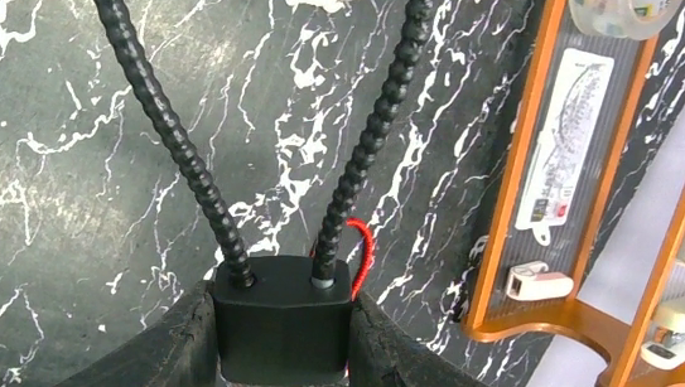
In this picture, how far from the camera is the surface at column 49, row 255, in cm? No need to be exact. approximately 32 cm
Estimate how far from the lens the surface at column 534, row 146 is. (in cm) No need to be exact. approximately 55 cm
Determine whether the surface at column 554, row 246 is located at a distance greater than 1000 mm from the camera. nope
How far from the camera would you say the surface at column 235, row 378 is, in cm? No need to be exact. approximately 13 cm
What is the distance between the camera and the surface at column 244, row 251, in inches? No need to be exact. approximately 5 in
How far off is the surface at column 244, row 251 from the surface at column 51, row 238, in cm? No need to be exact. approximately 25 cm
